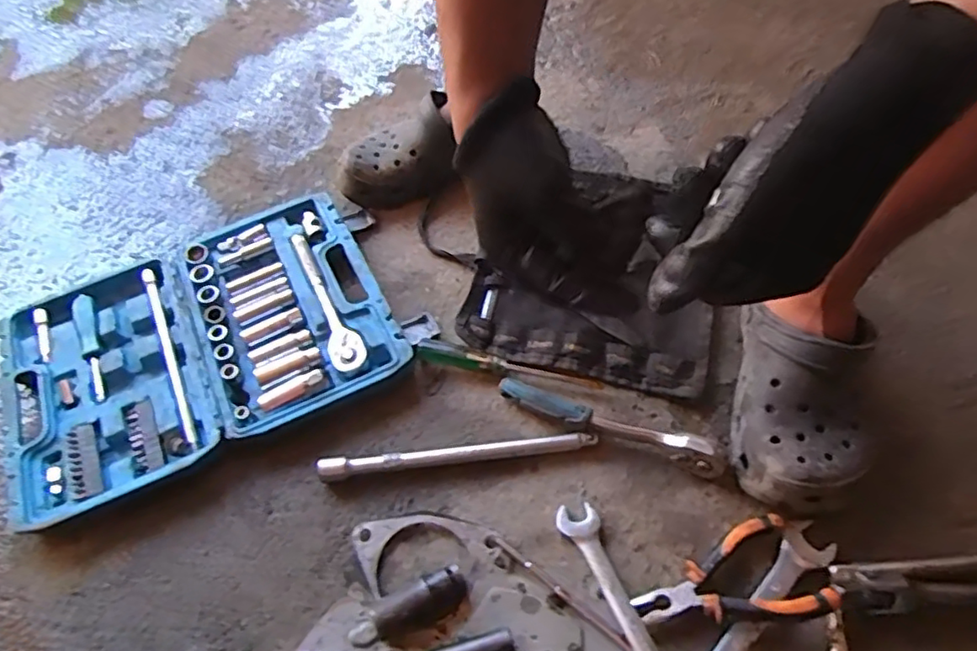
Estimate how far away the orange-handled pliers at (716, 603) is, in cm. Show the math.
Opposite edges: (629, 602), (843, 593)
Real size across the line of sight ~ 15.8 cm
Size in the image = sqrt((843 - 629)**2 + (602 - 593)**2) = 214 px
Focal length ~ 620 px
Distance from the camera = focal length * real size / size in the image = 620 * 15.8 / 214 = 45.8 cm
